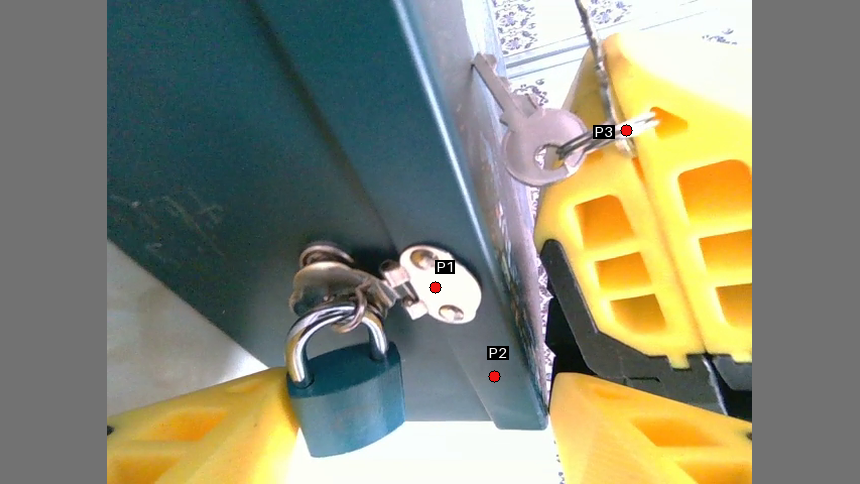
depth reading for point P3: 6.3 centimetres
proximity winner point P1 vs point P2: point P1
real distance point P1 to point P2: 3.7 centimetres
